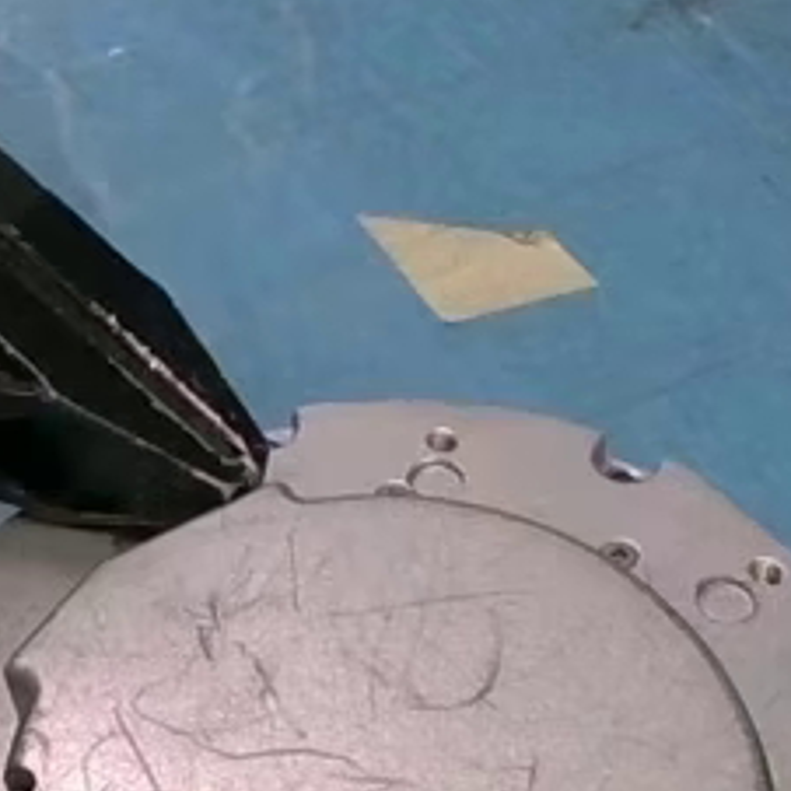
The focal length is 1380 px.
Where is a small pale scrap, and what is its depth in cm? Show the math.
Position in the image: (467, 267)
Edges: (399, 266), (594, 285)
Apparent size = sqrt((594 - 399)^2 + (285 - 266)^2) = 196 px
Real size: about 2.8 cm
Distance from the camera = focal length * real size / apparent size = 1380 * 2.8 / 196 = 19.7 cm
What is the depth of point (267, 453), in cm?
12.1
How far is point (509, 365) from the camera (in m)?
0.190
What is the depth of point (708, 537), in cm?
11.1
